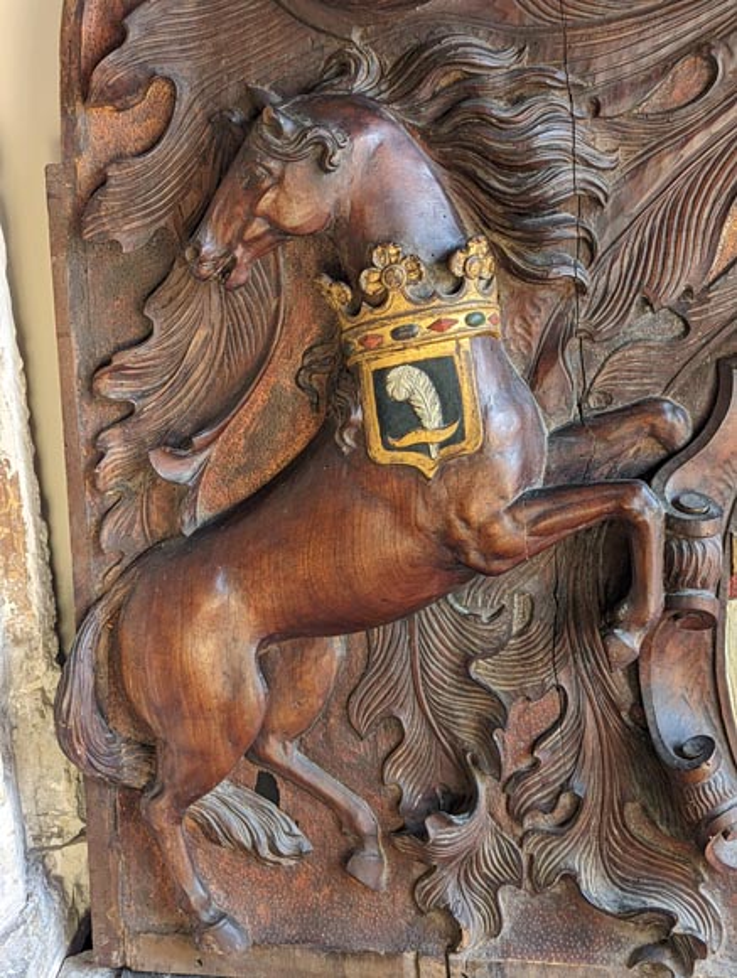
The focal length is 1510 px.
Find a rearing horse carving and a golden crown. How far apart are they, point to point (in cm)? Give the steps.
Rearing horse carving: pixel (341, 481), depth ≈ 144.9 cm
Golden crown: pixel (415, 302), depth ≈ 139.4 cm
Gap in the image plane ≈ 17.9 cm
Depth gap = 144.9 - 139.4 = 5.5 cm
Distance = √(gap in the image plane² + depth gap²) = √(17.9² + 5.5²) = 18.7 cm
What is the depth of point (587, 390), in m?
1.481
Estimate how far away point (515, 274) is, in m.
1.461
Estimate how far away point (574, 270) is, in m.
1.439
